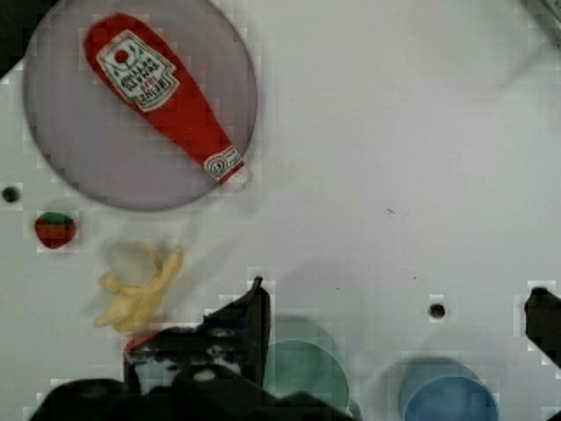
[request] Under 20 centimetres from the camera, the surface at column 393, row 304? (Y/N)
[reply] N.
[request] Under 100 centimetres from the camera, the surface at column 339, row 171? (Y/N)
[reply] Y.
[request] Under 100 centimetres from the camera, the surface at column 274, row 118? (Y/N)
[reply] Y.
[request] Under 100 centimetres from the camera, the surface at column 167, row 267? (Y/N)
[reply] Y.
